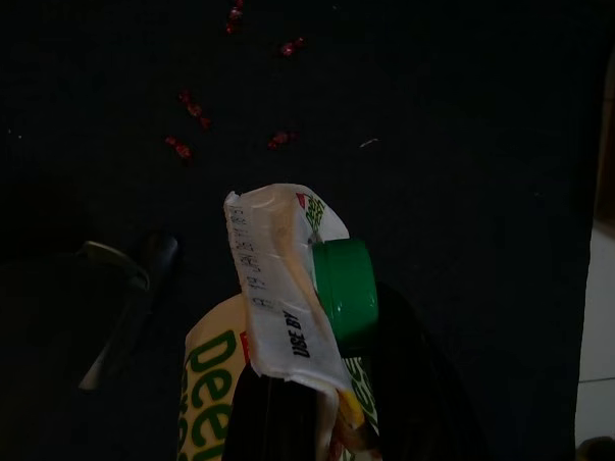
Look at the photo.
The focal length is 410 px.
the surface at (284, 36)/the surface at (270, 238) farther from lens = The surface at (284, 36)
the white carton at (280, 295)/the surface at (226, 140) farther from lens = The surface at (226, 140)
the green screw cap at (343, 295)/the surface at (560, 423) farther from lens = The surface at (560, 423)
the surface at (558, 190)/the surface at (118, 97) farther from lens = The surface at (558, 190)
